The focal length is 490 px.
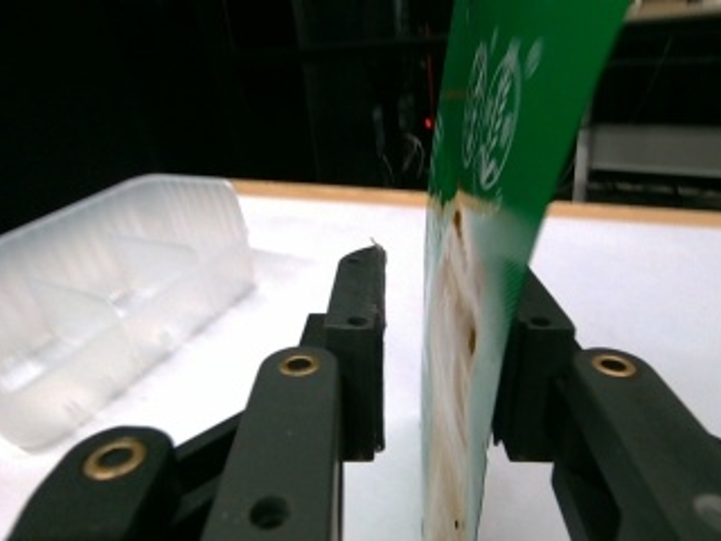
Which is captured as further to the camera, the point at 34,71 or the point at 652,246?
the point at 34,71

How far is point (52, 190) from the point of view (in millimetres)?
1219

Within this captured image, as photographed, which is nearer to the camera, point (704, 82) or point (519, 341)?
point (519, 341)

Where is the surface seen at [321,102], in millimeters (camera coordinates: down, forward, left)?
(-537, 1572, 124)

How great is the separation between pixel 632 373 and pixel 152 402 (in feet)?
1.089

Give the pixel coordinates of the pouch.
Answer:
[517, 91]

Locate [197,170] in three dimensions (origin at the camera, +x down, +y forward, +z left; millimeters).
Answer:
(-312, 1547, 505)

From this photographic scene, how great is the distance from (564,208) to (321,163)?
4.045ft

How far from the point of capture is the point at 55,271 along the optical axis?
418 millimetres

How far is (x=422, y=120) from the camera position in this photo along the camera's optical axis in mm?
2089

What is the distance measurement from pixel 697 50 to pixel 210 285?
1.624 metres

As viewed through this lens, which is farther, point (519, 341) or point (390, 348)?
point (390, 348)

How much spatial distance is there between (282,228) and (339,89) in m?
1.190

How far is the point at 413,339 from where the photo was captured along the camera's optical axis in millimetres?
346

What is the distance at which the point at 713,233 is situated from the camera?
398 mm

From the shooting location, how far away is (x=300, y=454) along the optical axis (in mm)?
55

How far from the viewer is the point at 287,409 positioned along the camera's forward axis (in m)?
0.063

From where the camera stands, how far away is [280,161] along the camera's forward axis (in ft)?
5.443
